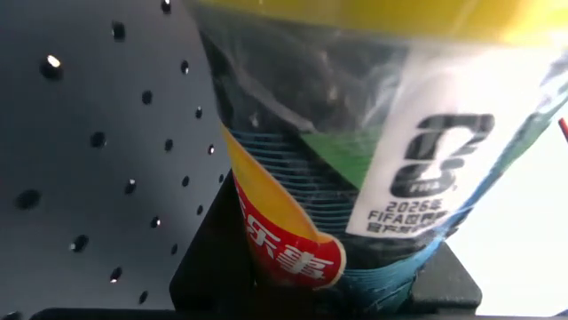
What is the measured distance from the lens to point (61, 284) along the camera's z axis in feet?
0.32

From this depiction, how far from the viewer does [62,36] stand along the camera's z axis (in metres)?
0.08

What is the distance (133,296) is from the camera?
0.13 meters

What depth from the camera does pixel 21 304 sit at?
0.08 metres

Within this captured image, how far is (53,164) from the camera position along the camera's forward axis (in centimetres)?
9.0

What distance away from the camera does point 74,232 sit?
0.10m

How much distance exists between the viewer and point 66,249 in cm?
9.8

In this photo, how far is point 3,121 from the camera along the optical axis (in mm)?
77
